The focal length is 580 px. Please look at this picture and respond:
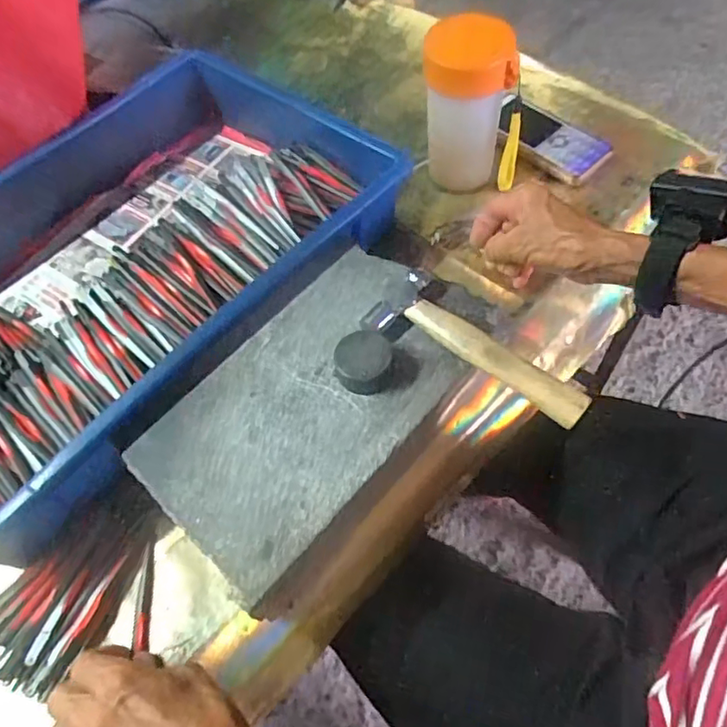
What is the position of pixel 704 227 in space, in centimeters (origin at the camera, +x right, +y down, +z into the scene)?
(22.2, -8.9, 37.7)

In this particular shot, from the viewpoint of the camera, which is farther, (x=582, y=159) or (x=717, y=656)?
(x=582, y=159)

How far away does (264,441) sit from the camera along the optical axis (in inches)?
14.53

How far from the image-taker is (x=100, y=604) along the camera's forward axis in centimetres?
37.1

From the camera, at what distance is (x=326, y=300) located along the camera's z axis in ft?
1.406

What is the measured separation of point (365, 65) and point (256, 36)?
0.138m

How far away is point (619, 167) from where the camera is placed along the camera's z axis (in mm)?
539

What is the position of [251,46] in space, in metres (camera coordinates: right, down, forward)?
(-0.130, -0.369, 0.674)

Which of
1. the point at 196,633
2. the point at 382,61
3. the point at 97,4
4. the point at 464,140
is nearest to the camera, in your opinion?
the point at 196,633

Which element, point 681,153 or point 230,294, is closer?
point 230,294

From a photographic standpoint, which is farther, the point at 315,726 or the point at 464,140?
the point at 315,726

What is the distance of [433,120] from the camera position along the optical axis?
0.506m

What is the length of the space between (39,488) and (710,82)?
5.356 feet

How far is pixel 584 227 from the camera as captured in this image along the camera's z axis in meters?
0.400

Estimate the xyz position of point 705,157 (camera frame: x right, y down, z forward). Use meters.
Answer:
(0.324, -0.195, 0.548)

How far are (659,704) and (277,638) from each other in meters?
0.221

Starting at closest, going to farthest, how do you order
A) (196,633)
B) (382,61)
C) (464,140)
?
(196,633) → (464,140) → (382,61)

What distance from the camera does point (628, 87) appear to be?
1458 millimetres

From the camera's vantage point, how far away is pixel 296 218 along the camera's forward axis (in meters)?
0.487

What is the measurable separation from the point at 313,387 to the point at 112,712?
0.675 ft

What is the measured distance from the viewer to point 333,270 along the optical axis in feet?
1.452

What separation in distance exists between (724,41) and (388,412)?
161.7 centimetres

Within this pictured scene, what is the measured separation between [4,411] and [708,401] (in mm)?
1046
